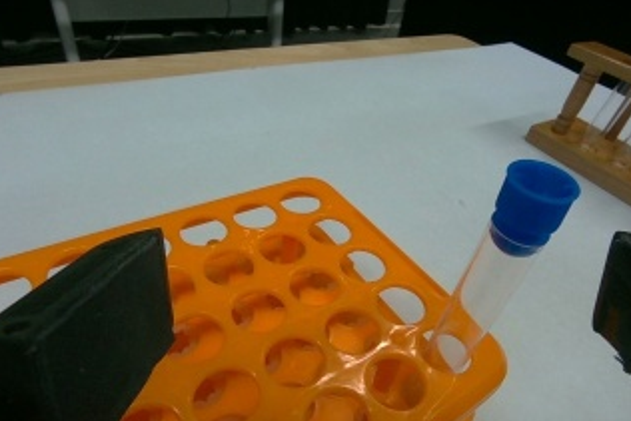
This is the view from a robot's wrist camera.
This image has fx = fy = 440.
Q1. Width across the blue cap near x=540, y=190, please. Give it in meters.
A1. 0.015 m

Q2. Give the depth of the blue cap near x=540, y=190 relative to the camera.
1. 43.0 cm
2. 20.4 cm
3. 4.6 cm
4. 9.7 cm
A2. 4

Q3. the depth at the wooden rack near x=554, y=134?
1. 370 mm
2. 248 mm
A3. 1

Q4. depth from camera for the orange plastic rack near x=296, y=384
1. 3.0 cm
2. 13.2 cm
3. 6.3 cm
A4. 2

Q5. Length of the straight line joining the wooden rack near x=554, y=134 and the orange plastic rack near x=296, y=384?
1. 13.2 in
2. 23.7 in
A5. 1

